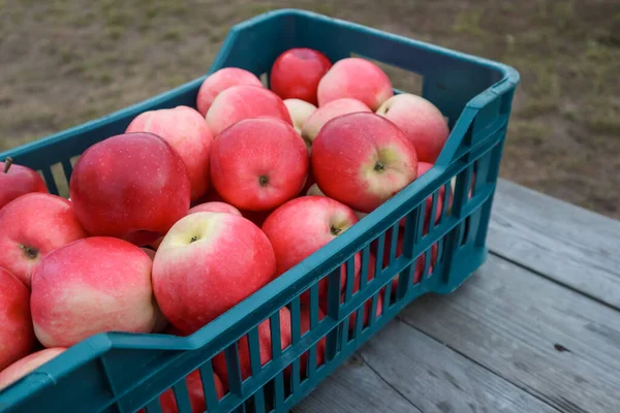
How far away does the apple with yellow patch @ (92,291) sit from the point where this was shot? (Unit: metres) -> Roughly 0.511 m
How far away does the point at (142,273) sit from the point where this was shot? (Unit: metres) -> Roughly 0.536 m
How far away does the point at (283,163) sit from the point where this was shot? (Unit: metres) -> Roughly 0.618 m
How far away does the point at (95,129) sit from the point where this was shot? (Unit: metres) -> Roughly 0.667 m
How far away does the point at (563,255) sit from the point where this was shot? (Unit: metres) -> Roughly 0.720 m
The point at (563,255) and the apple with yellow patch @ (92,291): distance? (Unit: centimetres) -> Roughly 39.6 cm
